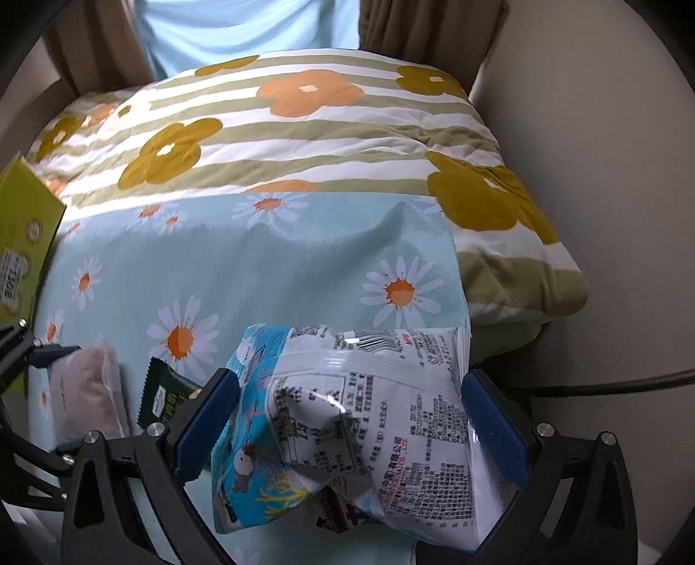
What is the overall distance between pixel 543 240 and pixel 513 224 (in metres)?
0.06

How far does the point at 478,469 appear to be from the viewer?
0.245ft

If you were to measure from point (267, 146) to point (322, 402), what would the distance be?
0.54m

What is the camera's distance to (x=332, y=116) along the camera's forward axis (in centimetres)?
50.8

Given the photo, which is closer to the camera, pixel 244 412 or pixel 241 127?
pixel 244 412

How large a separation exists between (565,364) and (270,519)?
626 millimetres

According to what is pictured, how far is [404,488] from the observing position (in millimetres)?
71

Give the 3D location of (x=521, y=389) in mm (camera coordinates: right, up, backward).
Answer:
(314, -169, -390)

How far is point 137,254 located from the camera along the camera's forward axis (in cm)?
17.1

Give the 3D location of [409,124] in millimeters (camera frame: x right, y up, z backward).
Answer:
(139, 386, -504)

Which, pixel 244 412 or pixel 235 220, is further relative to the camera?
pixel 235 220

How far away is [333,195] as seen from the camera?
0.662 feet

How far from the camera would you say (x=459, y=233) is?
34.4 cm

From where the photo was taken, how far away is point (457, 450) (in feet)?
0.26

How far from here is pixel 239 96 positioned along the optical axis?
0.54m

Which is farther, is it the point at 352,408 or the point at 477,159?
the point at 477,159

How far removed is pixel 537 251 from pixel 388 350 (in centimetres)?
34.7
